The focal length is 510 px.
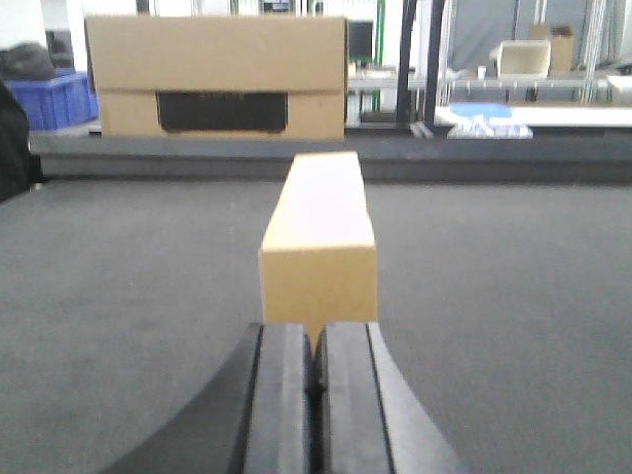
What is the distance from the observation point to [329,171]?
1.242ft

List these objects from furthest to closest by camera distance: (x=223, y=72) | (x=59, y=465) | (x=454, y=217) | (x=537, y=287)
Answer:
(x=223, y=72), (x=454, y=217), (x=537, y=287), (x=59, y=465)

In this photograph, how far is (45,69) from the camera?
5.424 ft

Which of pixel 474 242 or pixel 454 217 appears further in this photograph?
pixel 454 217

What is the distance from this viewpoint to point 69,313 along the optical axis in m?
0.497

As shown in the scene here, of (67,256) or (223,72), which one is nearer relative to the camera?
(67,256)

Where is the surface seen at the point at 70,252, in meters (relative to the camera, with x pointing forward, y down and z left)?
(0.646, 0.019, 0.311)

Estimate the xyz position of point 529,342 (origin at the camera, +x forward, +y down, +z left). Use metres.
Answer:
(0.444, 0.089, -0.181)

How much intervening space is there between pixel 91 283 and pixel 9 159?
29.58 inches

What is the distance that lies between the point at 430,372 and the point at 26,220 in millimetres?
658

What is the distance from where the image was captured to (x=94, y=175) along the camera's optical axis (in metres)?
0.987

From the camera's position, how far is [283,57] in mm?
915

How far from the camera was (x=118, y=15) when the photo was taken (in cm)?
89.6

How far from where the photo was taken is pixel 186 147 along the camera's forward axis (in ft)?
3.103

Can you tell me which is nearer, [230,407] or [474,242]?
[230,407]

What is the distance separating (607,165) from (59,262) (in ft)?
2.989

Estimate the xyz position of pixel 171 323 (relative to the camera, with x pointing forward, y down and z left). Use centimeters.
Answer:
(47.3, 7.9, 13.3)

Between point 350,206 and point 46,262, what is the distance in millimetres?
475

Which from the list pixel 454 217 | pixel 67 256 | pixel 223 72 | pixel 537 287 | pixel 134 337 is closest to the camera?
pixel 134 337

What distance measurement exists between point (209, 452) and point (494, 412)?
0.331 meters

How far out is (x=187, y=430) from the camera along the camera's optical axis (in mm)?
80

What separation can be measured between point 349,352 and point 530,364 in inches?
14.16

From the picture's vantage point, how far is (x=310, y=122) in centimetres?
96.4
